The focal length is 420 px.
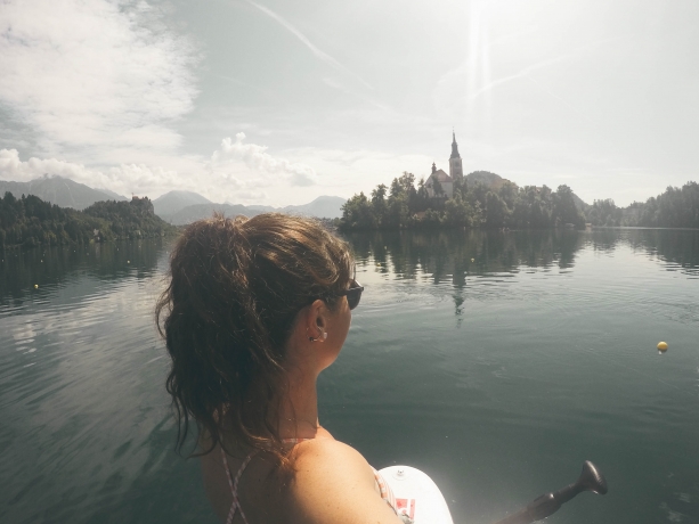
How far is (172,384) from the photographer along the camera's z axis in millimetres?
1676

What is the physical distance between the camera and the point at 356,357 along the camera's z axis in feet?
35.6

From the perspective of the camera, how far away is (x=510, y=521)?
362 cm

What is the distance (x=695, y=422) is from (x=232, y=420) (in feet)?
28.8

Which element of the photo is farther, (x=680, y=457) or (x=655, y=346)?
(x=655, y=346)

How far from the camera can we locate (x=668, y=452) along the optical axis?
6.34 m

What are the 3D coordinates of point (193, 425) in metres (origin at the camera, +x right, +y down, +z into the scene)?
(-3.06, 3.21, 8.32)

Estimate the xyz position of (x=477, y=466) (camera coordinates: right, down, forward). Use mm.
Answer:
(1868, 2994, 6203)

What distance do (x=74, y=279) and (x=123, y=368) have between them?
23.8 m

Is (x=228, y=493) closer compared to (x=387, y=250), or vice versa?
(x=228, y=493)

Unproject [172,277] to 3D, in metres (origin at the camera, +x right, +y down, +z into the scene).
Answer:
(-0.68, 0.06, 1.64)

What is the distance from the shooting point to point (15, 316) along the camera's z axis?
1769 cm

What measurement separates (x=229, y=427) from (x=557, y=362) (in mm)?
10309

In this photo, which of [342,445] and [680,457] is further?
[680,457]

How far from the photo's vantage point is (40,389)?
31.8 ft

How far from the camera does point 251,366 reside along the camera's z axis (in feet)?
4.93

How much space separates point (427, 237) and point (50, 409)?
66.6 meters

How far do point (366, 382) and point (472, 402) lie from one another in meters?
2.26

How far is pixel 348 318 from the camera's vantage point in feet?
5.81

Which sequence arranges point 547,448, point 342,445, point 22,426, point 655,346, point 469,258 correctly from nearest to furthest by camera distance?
point 342,445 → point 547,448 → point 22,426 → point 655,346 → point 469,258

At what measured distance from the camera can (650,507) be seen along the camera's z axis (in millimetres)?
5273

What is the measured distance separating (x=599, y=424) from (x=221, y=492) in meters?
7.62

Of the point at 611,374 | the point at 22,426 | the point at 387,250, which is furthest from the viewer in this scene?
the point at 387,250
